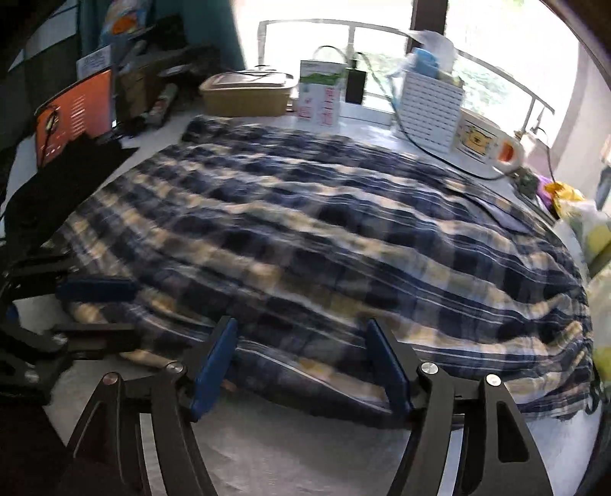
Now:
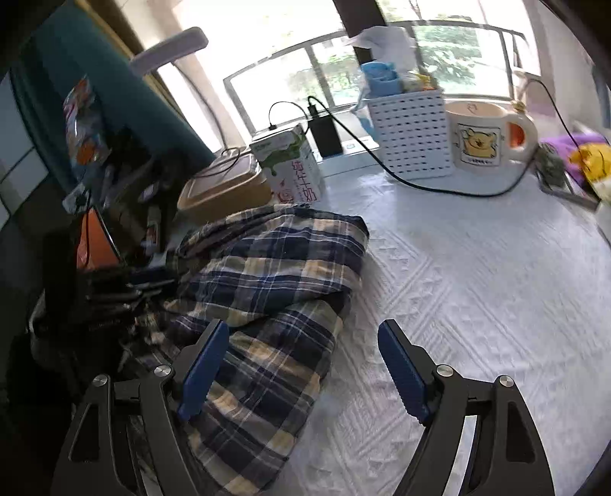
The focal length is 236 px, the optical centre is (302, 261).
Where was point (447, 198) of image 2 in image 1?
[438, 162]
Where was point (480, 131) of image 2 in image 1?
[481, 132]
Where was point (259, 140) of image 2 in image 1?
[308, 60]
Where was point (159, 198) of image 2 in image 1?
[180, 79]
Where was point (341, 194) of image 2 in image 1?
[352, 128]
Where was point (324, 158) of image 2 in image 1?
[345, 101]
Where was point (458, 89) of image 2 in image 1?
hidden
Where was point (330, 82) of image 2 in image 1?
hidden
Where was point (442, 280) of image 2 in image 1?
hidden
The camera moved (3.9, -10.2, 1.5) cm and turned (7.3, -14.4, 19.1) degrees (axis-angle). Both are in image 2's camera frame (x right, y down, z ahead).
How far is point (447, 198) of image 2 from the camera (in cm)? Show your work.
Same point in image 1: (438, 162)
Lens distortion: too large to triangulate
Estimated depth ≈ 22.5 cm
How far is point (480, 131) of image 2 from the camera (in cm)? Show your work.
Same point in image 1: (481, 132)
Lens distortion: too large to triangulate
Estimated depth ≈ 18.6 cm
